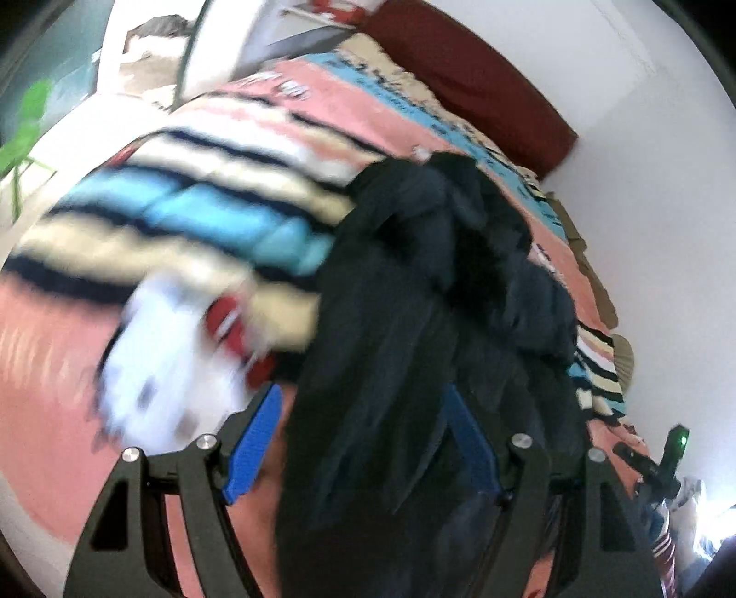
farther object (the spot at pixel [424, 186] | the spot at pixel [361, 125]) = The spot at pixel [361, 125]
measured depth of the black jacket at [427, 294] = 27.1 cm
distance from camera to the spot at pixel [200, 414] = 15.6 cm
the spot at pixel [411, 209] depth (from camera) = 29.8 cm
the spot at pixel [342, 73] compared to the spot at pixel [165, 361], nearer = The spot at pixel [165, 361]
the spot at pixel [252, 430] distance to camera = 7.9 cm
